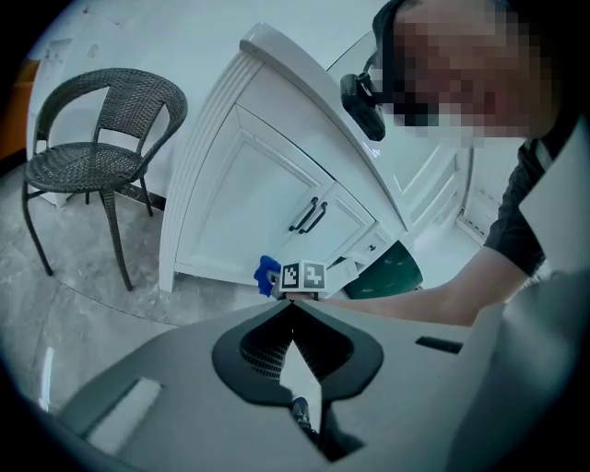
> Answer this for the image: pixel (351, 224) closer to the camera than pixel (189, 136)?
No.
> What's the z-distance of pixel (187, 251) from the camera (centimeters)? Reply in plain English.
Approximately 35.0 cm.
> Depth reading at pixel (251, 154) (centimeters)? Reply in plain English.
25.4 cm, roughly.
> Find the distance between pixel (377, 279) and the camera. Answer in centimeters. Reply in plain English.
I'd say 105.0 cm.
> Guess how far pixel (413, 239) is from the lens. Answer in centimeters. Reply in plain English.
The camera is 224.1 cm from pixel (413, 239).
